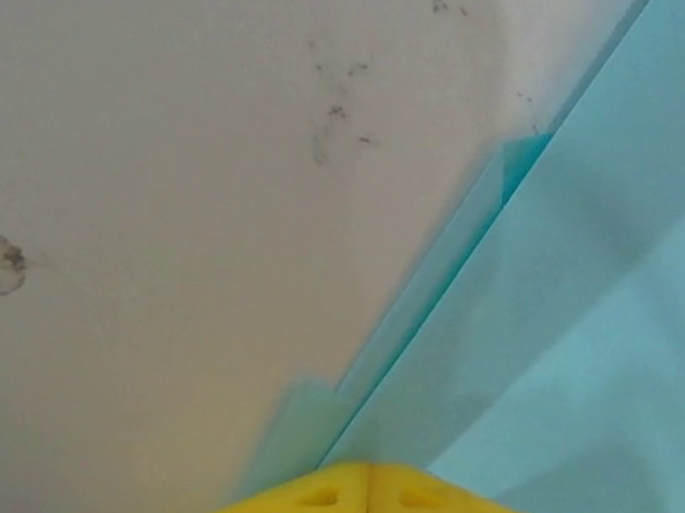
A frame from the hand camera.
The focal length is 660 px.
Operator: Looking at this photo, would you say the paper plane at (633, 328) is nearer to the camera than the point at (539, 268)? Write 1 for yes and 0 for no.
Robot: 0
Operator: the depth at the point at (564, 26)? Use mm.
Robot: Its depth is about 94 millimetres.
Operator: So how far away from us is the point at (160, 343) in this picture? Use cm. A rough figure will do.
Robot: It's 7 centimetres away.
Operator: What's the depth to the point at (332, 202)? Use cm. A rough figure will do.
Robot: Approximately 8 centimetres.
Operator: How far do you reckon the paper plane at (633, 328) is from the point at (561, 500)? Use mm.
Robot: About 35 millimetres, straight-line.
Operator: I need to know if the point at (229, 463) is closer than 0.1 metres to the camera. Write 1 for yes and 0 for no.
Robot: 1
